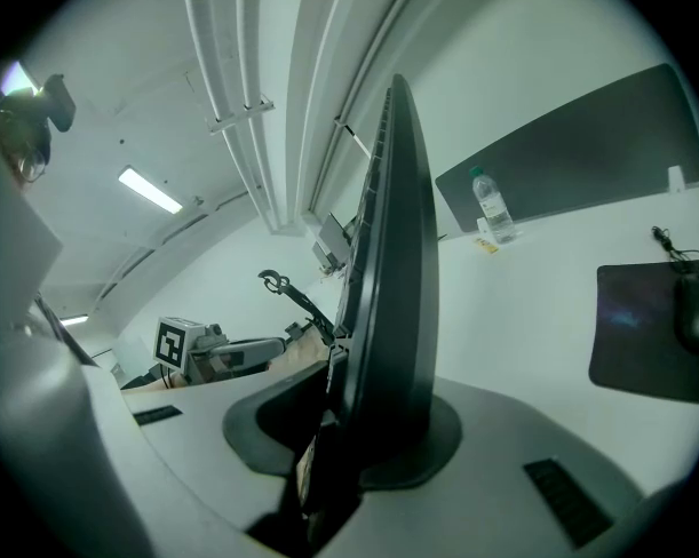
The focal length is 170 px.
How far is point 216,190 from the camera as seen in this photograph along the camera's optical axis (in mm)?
2576

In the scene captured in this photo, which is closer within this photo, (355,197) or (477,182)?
(477,182)

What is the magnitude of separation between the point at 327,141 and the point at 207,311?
3.652m

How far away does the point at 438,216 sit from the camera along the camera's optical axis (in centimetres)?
94.6

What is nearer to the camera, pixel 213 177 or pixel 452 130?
pixel 452 130

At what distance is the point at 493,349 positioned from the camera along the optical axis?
0.194 meters

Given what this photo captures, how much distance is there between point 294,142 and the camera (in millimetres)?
1258

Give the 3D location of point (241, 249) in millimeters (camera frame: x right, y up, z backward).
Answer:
(-2124, 575, -3078)

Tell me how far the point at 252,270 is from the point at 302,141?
2604 mm

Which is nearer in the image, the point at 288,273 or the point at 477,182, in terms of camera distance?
the point at 477,182

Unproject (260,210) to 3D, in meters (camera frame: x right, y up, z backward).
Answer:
(-1.275, 0.972, -2.221)

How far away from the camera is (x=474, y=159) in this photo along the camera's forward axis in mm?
387

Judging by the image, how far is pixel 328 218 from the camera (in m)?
1.191

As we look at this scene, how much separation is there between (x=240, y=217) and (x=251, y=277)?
4.059 feet

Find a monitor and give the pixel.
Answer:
(387, 284)

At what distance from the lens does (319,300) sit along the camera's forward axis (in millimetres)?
1288

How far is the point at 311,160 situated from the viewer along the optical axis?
1408 mm

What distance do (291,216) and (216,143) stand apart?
5.596 ft
